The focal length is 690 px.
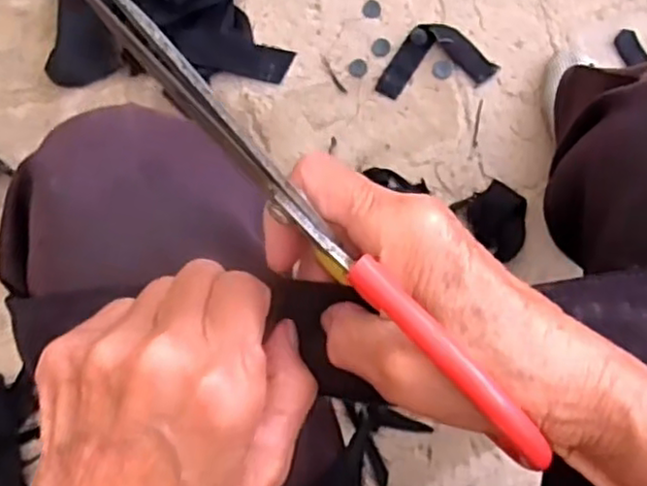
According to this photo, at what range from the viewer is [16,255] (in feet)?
1.075

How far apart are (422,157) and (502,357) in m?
0.559

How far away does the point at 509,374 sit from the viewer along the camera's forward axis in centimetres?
21.9

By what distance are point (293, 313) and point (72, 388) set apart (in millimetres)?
84

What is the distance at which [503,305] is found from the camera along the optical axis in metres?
0.226

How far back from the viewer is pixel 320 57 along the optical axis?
779 mm

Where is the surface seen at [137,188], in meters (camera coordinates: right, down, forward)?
(-0.078, -0.023, 0.298)

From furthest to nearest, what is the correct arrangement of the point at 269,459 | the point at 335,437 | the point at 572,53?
the point at 572,53, the point at 335,437, the point at 269,459

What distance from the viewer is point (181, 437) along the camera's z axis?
22.5cm

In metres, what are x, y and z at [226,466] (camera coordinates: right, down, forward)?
(-0.030, 0.071, 0.231)

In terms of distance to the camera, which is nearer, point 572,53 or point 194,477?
point 194,477

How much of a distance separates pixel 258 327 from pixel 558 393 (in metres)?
0.103

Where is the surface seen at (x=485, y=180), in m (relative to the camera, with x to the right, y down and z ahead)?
(0.181, -0.069, 0.750)

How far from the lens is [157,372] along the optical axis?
0.732 ft

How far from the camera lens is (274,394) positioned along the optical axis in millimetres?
254

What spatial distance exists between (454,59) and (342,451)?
51.0 centimetres

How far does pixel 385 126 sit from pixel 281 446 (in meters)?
0.561

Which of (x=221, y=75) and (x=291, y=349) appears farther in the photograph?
(x=221, y=75)

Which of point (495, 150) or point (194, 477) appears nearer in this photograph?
point (194, 477)

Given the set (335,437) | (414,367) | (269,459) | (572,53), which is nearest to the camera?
(414,367)

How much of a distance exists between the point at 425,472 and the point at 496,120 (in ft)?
1.268

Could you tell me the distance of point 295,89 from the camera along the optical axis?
780 millimetres

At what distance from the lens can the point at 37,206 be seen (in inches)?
12.38
